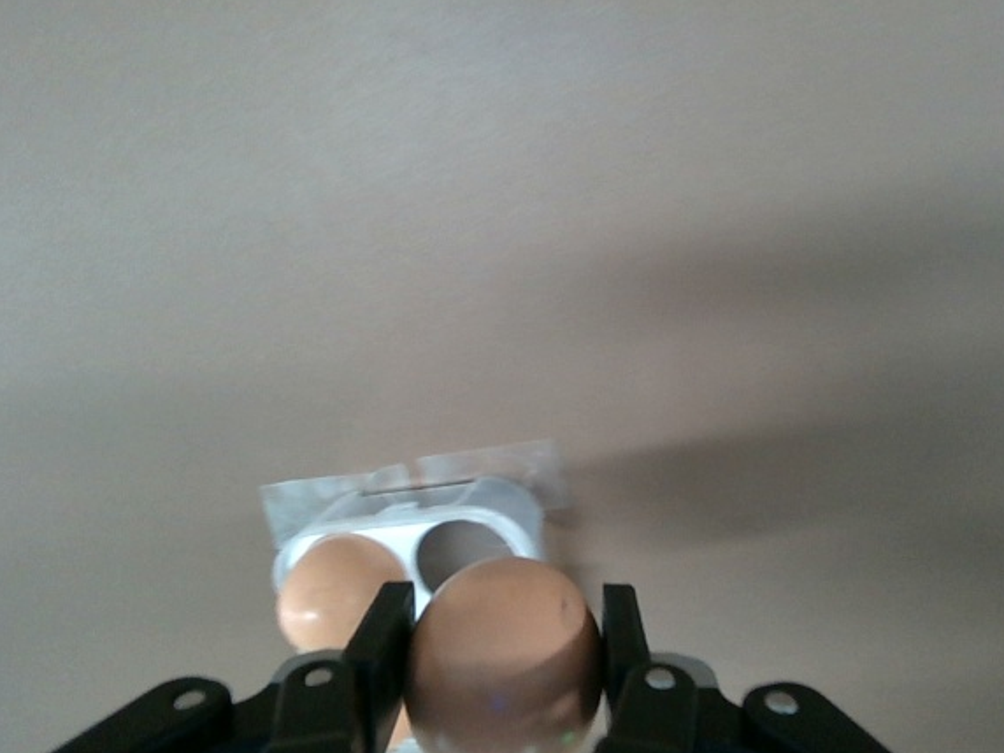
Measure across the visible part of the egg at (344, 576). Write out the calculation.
True size ≈ 4.3 cm
Opposite edges: (290, 639), (375, 541)
Size in the image = sqrt((375 - 290)^2 + (639 - 541)^2) = 130 px
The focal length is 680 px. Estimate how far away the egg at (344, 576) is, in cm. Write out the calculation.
Distance = focal length * true size / size in the image = 680 * 4.3 / 130 = 22.5 cm
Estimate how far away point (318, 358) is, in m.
0.272
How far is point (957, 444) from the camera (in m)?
0.247
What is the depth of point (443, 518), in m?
0.242
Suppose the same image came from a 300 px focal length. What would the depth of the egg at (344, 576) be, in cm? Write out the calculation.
Distance = focal length * true size / size in the image = 300 * 4.3 / 130 = 9.9 cm
